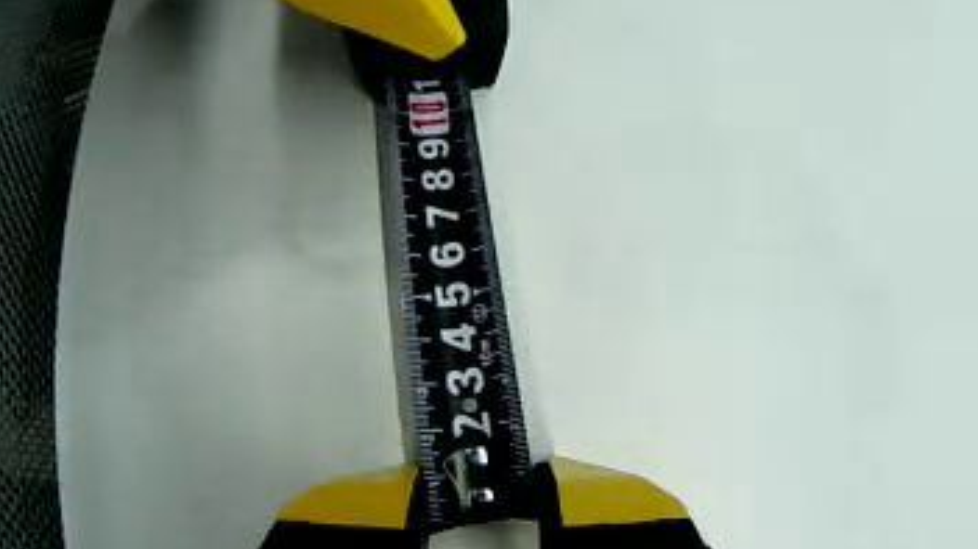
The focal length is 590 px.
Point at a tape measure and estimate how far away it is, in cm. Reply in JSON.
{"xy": [452, 346], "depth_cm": 12.8}
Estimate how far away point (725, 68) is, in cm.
17.5
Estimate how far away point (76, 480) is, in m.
0.127
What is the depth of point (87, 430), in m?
0.133
